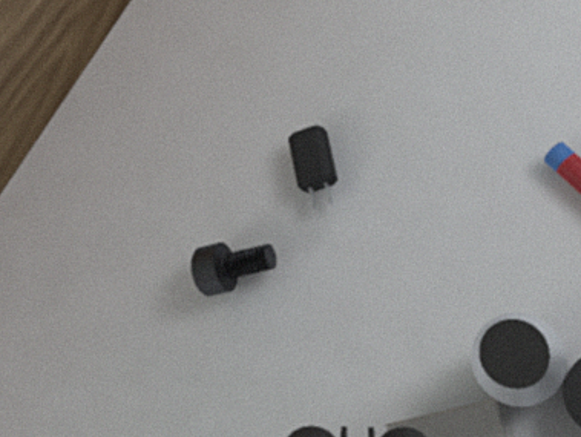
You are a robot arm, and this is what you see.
<question>Checking: how far is the charger @ x=313, y=161 from my camera right now? Give it in metres. Answer in JSON.</question>
<answer>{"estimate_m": 0.454}</answer>
<question>I need to know which of the surface at x=331, y=128 and the bottle @ x=518, y=359 is farther from the camera. Answer in JSON.</question>
<answer>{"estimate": "surface at x=331, y=128"}</answer>
<question>distance from camera to the bolt @ x=227, y=266? Give it in metres. Answer in JSON.</question>
<answer>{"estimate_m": 0.453}</answer>
<question>For this image, is the camera closer to the surface at x=20, y=69 or not, when compared with the surface at x=448, y=2? Answer in JSON.</question>
<answer>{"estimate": false}</answer>
<question>How far into the scene is the surface at x=262, y=331, counting from the camera? Give it in metres. Answer in JSON.</question>
<answer>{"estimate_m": 0.457}</answer>
<question>Tell me the distance between the charger @ x=313, y=161 and the bolt @ x=227, y=266. Give it in metres. Answer in JSON.</question>
<answer>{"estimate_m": 0.099}</answer>
